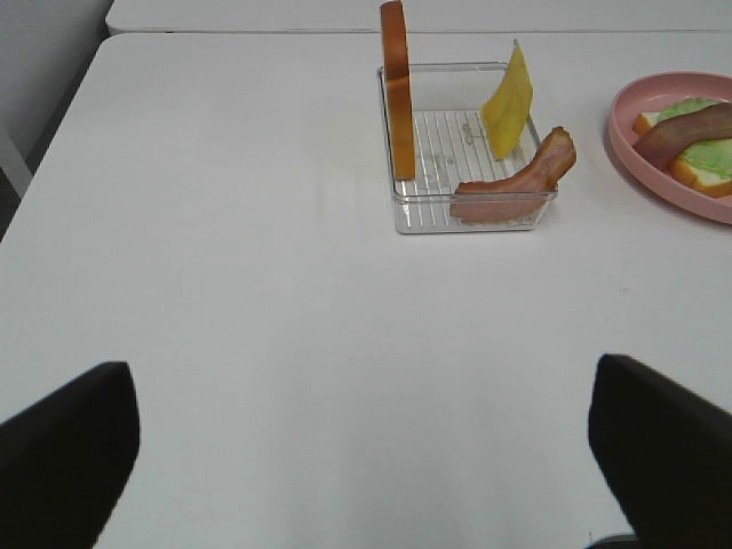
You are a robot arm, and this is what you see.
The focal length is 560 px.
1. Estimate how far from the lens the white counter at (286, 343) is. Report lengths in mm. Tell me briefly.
The estimated depth of the white counter at (286, 343) from the camera is 412mm.
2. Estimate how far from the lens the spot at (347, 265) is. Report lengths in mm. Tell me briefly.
The estimated depth of the spot at (347, 265) from the camera is 460mm.
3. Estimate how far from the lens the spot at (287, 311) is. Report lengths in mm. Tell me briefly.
The estimated depth of the spot at (287, 311) from the camera is 430mm.
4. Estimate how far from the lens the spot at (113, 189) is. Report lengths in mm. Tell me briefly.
The estimated depth of the spot at (113, 189) from the camera is 513mm.
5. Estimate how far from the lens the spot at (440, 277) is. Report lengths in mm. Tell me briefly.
The estimated depth of the spot at (440, 277) from the camera is 454mm.
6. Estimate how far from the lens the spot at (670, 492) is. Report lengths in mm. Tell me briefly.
The estimated depth of the spot at (670, 492) from the camera is 95mm.
